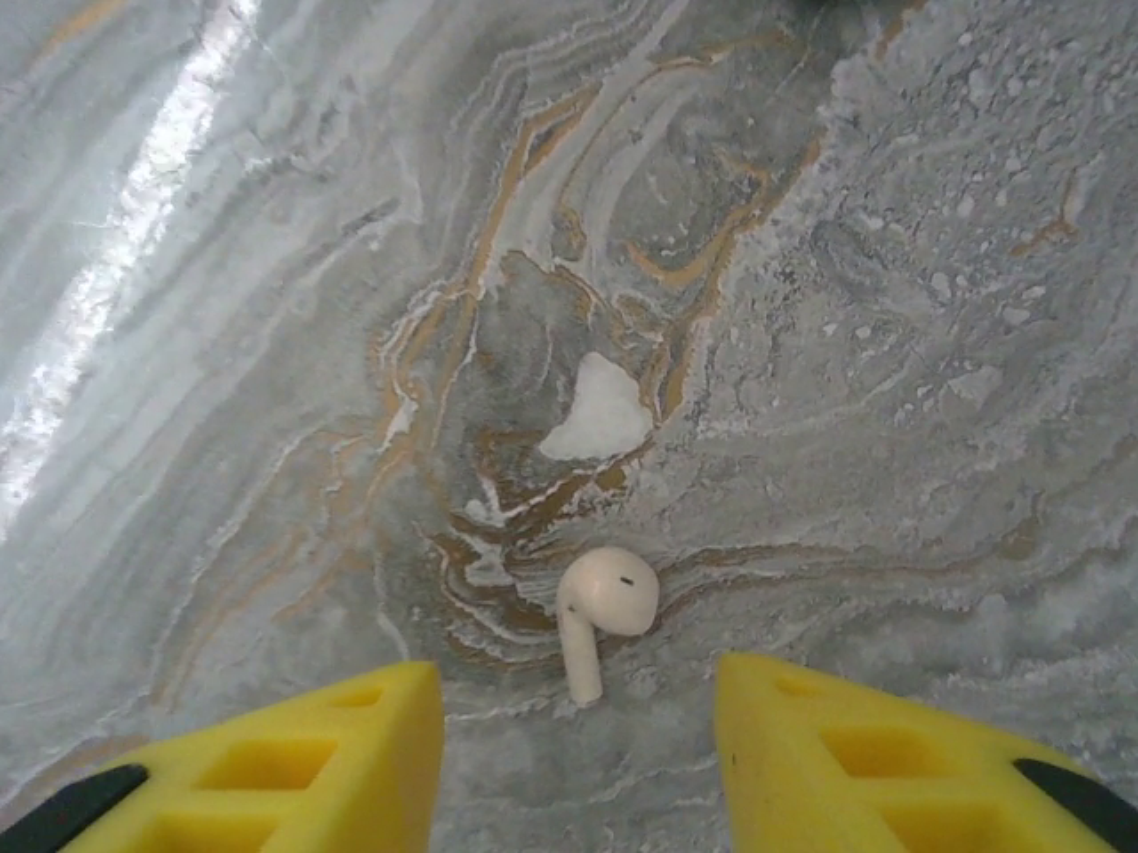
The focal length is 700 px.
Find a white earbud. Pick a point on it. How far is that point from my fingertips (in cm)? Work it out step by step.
Where the fingertips would meet: pixel (579, 690), depth ≈ 9.3 cm
White earbud: pixel (610, 590), depth ≈ 12.1 cm
Ahead = object depth - fingertip depth = 12.1 - 9.3 = 2.8 cm
Right of the fingertips ≈ 0.6 cm
Down from the fingertips ≈ -0.7 cm
Total distance = √(ahead² + right² + down²) = √(2.8² + 0.6² + (-0.7)²) = 2.9 cm
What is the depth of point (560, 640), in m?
0.135
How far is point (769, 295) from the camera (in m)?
0.133
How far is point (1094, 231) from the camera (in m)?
0.137
